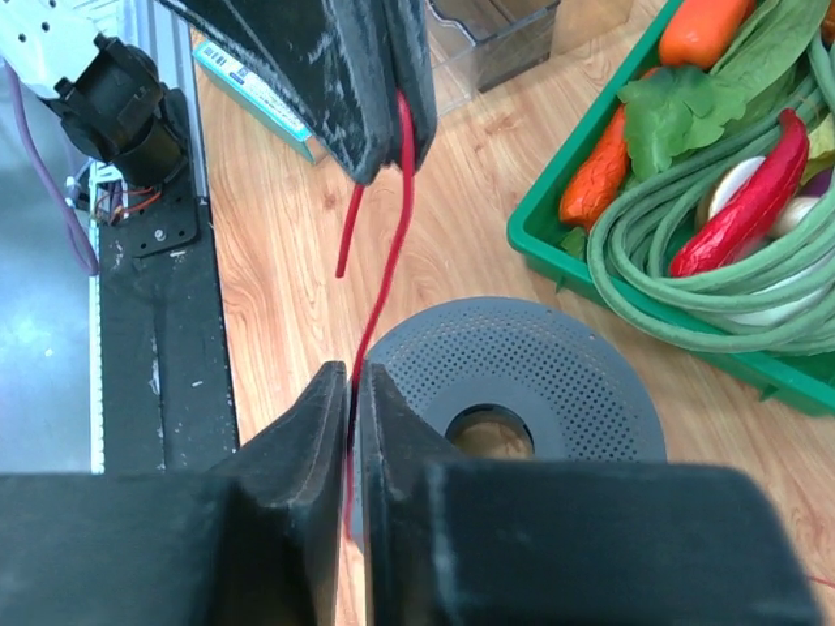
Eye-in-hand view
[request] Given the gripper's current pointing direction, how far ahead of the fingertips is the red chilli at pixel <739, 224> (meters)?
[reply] 0.18 meters
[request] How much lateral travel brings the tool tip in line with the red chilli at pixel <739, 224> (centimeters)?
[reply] right by 25 centimeters
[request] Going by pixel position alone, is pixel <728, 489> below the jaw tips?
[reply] yep
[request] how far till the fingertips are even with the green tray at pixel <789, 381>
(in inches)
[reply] 4 inches
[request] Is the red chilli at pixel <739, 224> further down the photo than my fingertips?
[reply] nope
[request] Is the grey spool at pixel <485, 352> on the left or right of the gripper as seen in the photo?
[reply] right
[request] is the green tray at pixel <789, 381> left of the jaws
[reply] nope
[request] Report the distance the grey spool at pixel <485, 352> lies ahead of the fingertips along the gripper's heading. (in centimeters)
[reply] 13 centimeters
